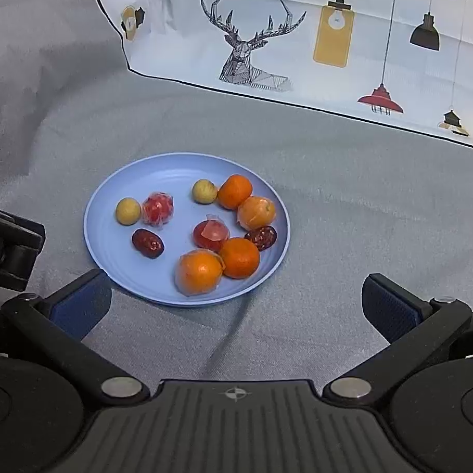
- I want the one farther from the camera, the small yellow-green fruit at (129, 211) or the plate at (172, 174). Reply in plain English.
- Between the small yellow-green fruit at (129, 211) and the plate at (172, 174), the more distant from the lens is the plate.
- Compared to 10 cm, is the plate at (172, 174) wider? (yes/no)
- yes
- I'd like the distance from the camera to the dark red date at (146, 242). Use cm. Reply in plain English.
- In this image, the depth of the dark red date at (146, 242) is roughly 34.4 cm.
